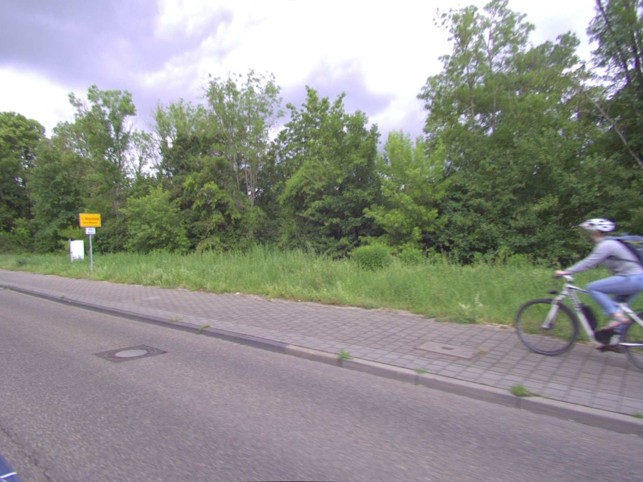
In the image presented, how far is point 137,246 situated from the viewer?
39896mm

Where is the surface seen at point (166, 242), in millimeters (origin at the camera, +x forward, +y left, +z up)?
(33737, 13350, -73)

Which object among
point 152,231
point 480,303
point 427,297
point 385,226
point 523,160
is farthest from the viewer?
point 152,231

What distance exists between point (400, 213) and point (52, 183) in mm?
42703

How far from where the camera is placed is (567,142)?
19634mm

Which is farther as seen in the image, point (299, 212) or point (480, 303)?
point (299, 212)

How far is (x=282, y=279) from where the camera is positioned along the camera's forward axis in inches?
460

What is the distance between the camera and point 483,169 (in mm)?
23746

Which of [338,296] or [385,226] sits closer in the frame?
[338,296]

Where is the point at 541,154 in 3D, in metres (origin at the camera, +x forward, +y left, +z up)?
(19.67, -10.33, 3.98)

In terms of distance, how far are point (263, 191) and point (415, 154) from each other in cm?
2484

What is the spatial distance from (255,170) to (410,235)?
62.1 feet

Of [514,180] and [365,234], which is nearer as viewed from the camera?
[514,180]

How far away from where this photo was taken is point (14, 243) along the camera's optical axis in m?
52.0

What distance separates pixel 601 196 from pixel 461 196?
274 inches

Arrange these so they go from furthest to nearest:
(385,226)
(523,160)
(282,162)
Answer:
(282,162), (385,226), (523,160)

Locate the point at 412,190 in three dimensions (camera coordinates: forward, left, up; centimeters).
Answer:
(2273, -501, 274)

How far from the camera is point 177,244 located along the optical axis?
36.1m

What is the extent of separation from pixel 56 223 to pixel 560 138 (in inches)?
1931

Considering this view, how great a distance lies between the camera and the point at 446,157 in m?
25.7

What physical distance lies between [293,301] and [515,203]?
1725cm

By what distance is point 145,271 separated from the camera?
48.9ft

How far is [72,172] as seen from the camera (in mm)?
47386
